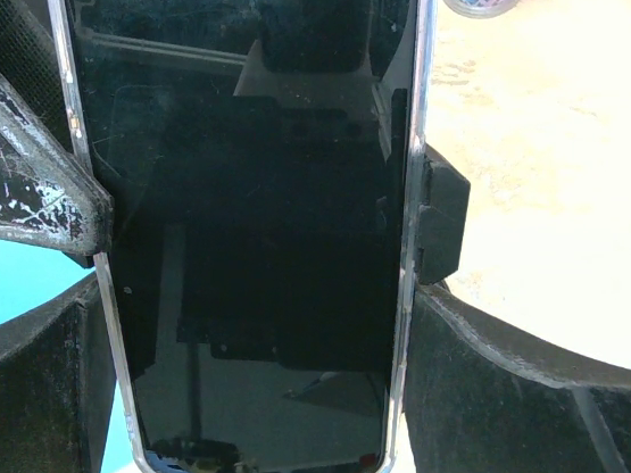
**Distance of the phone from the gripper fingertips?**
3.0 inches

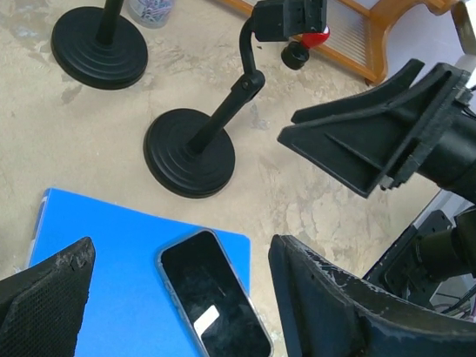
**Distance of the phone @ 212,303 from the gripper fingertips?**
9.8 inches

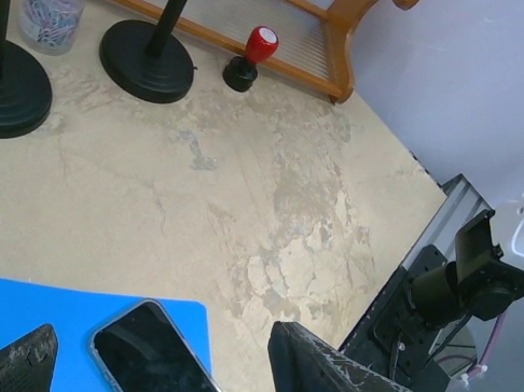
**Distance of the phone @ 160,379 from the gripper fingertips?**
9.5 inches

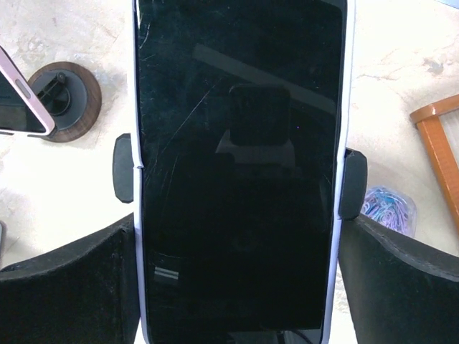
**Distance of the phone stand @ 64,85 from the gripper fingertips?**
11.9 inches

